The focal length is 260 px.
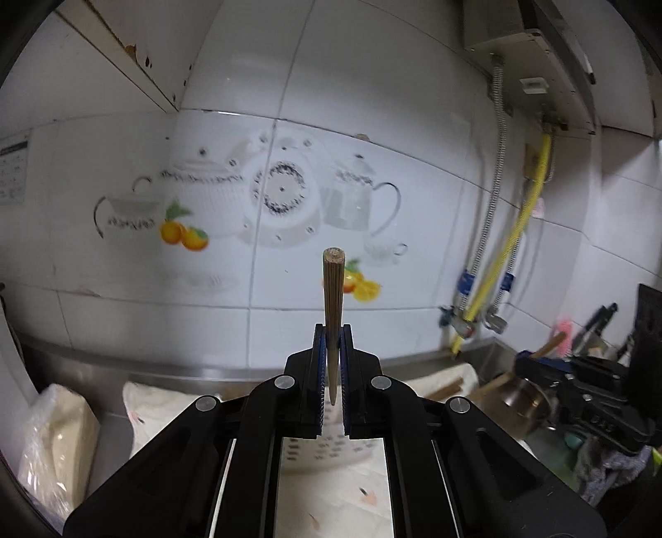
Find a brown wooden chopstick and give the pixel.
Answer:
(333, 286)

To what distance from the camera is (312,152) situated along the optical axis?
29.5cm

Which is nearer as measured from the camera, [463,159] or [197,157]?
[197,157]

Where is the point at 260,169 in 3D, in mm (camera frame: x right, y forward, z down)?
(-87, 280, -117)

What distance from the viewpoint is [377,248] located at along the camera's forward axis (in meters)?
0.375

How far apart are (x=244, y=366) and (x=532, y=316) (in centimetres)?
68.2

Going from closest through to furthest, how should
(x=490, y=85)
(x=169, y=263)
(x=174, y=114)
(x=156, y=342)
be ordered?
(x=174, y=114) → (x=169, y=263) → (x=156, y=342) → (x=490, y=85)

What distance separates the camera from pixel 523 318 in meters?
0.538

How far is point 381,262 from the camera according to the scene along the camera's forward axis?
0.387 meters

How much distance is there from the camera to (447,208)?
15.78 inches

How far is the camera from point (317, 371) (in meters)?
0.092

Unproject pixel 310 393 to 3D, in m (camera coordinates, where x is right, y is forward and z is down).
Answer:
(-0.008, 0.080, 0.043)

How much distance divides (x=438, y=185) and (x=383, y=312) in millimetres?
232

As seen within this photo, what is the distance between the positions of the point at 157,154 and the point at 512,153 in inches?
25.73

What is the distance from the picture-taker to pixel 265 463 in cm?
4.8

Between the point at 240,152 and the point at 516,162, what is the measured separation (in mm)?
569

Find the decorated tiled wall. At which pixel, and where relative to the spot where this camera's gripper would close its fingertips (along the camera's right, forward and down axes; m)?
(372, 124), offset (0.054, 0.177, -0.231)

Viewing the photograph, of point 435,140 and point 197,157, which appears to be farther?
point 435,140

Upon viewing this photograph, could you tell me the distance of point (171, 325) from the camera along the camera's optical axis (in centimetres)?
29.9
